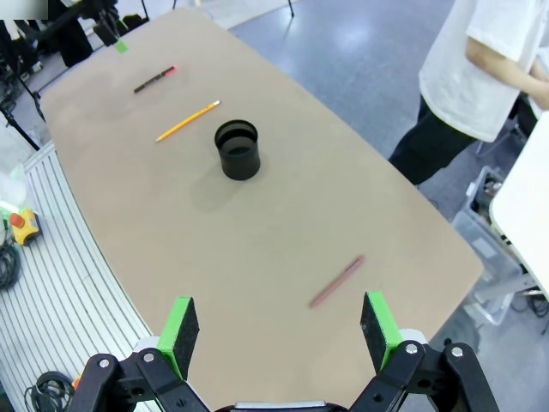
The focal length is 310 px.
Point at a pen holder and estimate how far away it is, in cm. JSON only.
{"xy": [237, 135], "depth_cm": 60.6}
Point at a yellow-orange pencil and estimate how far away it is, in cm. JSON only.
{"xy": [187, 120], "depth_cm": 69.6}
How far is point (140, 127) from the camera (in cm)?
69.9
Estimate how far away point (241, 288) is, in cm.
56.1
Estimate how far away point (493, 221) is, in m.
0.61
